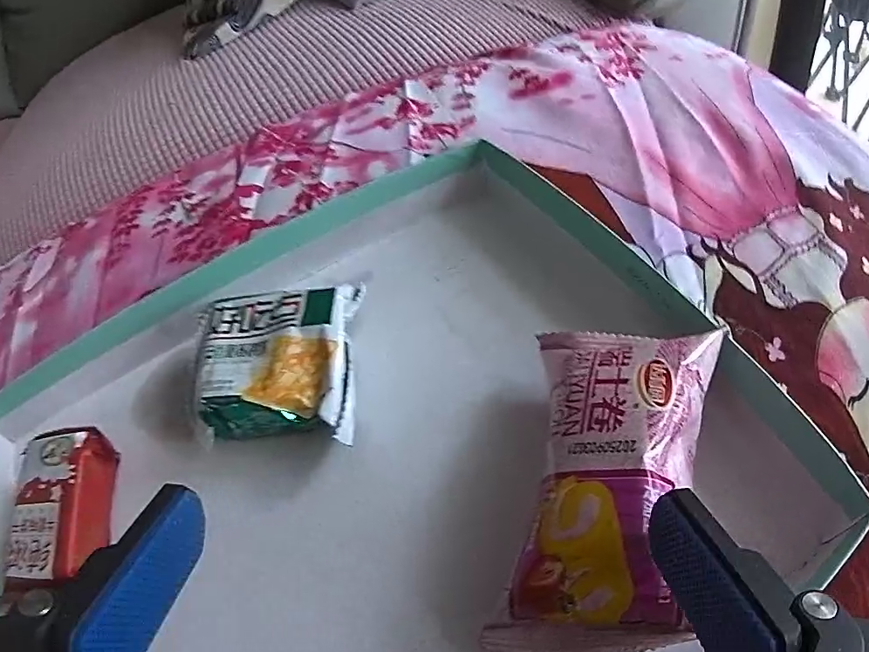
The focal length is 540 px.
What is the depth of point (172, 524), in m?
0.092
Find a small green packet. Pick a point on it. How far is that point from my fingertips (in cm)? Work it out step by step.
Where the fingertips would meet: at (426, 479), depth ≈ 12.9 cm
Small green packet: at (274, 356), depth ≈ 18.0 cm
Ahead = object depth - fingertip depth = 18.0 - 12.9 = 5.1 cm
Right of the fingertips ≈ -5.2 cm
Down from the fingertips ≈ -2.8 cm
Straight-line distance = √(ahead² + right² + down²) = √(5.1² + (-5.2)² + (-2.8)²) = 7.8 cm
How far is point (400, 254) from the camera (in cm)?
23.9
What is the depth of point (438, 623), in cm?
14.3
